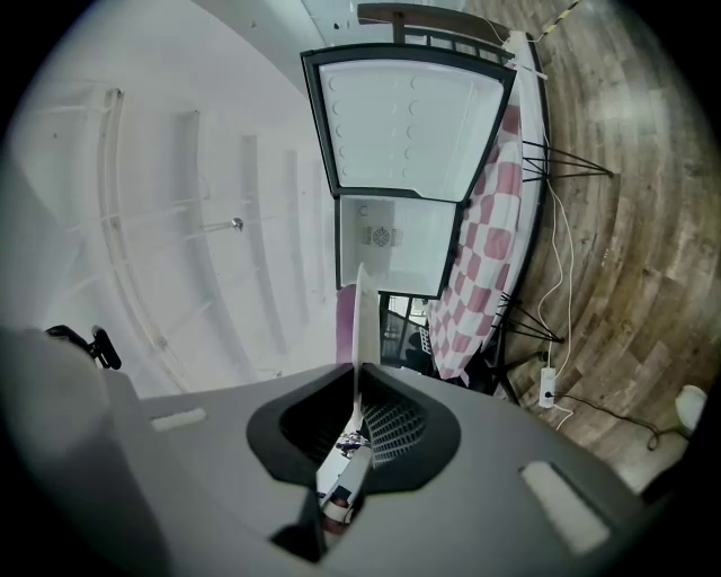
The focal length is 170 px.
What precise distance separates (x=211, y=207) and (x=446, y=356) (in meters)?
3.392

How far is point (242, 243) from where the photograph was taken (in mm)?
2716

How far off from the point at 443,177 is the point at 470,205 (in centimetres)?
18.5

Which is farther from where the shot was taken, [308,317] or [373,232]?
[308,317]

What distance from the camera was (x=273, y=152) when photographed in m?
2.894

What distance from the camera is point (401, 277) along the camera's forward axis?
0.848 m

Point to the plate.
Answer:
(358, 321)

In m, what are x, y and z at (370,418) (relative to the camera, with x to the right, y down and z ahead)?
(0.006, 0.088, 0.094)

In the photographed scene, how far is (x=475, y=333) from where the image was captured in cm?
52.2

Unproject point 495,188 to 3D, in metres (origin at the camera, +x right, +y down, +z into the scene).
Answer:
(0.374, -0.267, 0.367)

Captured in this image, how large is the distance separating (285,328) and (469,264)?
4.057 m

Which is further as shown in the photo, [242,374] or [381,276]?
[242,374]

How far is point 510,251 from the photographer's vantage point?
1.291 feet

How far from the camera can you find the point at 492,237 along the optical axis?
1.326 ft

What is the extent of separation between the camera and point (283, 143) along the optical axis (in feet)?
9.315

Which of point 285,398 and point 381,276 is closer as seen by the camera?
point 285,398

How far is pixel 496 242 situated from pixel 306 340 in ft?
14.269

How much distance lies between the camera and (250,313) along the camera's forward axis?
10.169ft
